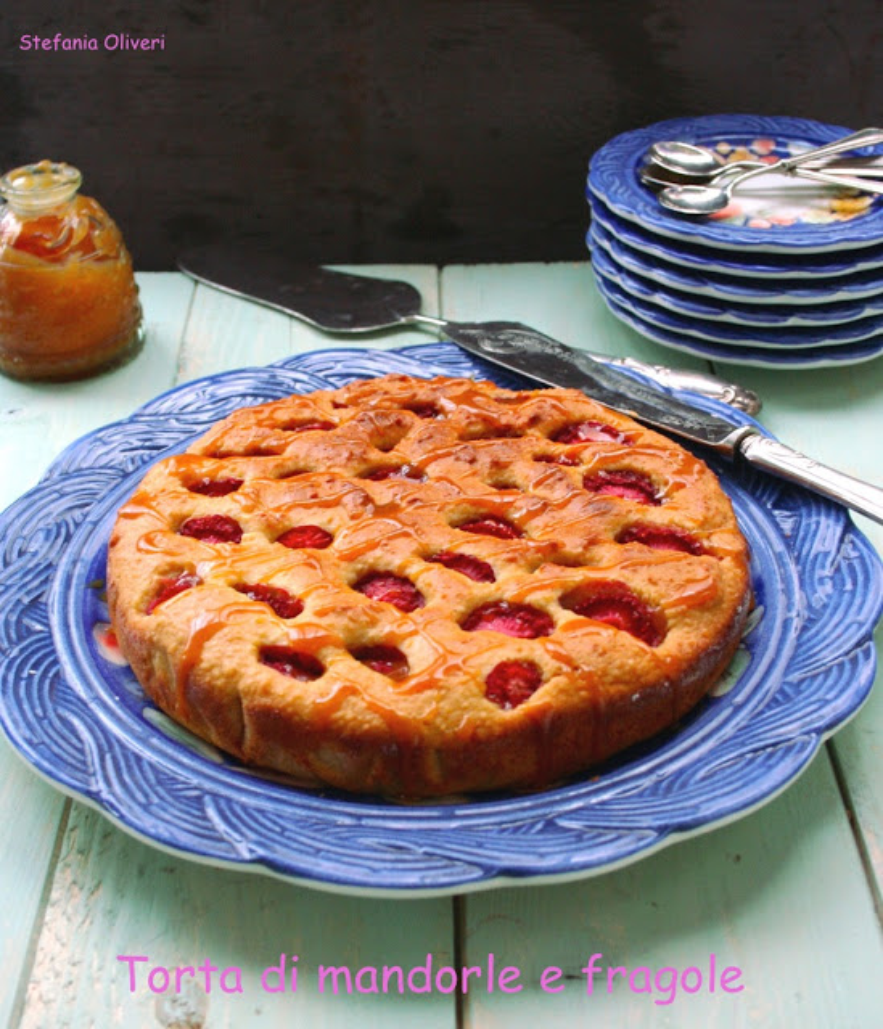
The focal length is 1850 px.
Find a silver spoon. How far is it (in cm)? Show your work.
Location: (690, 159)
Edges: (647, 153), (756, 164)
Apparent span = √((756 − 647)² + (164 − 153)²) = 110 px
Real span ≈ 5.4 cm
Depth = focal length × real span / apparent span = 1850 × 5.4 / 110 = 90.8 cm
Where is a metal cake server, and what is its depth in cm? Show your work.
Location: (385, 311)
Edges: (177, 262), (756, 397)
Apparent span = √((756 − 177)² + (397 − 262)²) = 595 px
Real span ≈ 30.7 cm
Depth = focal length × real span / apparent span = 1850 × 30.7 / 595 = 95.5 cm
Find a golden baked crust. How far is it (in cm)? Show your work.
Location: (427, 587)
Edges: (108, 587), (745, 582)
Apparent span = √((745 − 108)² + (587 − 582)²) = 637 px
Real span ≈ 23.0 cm
Depth = focal length × real span / apparent span = 1850 × 23.0 / 637 = 66.8 cm
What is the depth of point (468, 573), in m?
0.675
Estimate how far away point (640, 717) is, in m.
0.638
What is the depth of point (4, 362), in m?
0.891
